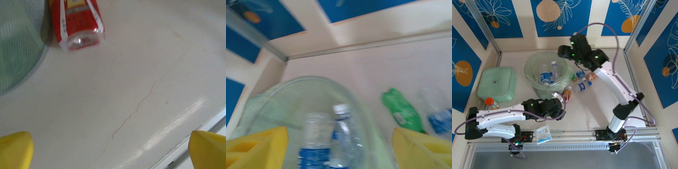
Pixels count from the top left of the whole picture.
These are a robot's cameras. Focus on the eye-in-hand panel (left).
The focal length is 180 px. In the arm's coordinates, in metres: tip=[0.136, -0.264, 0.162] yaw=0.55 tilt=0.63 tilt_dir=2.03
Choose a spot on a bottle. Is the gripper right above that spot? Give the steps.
Bottle: at (75, 8)
Where the gripper would land: (102, 120)
Offset right in the picture ~ -0.032 m
Offset up in the picture ~ 0.126 m
Picture right, in the arm's axes = (cos(yaw), sin(yaw)) = (cos(0.55), sin(0.55)) = (0.853, 0.523)
Picture up, in the arm's axes = (-sin(yaw), cos(yaw)) = (-0.523, 0.853)
Move = offset right * picture right + offset up * picture up = -0.032 * (0.853, 0.523) + 0.126 * (-0.523, 0.853) = (-0.093, 0.091) m
Target = tip + move = (0.136, -0.264) + (-0.093, 0.091) = (0.043, -0.173) m
Length of the move = sqrt((-0.093)**2 + 0.091**2) = 0.130 m
Lined up (within 0.02 m)? 0.130 >= 0.02, so no
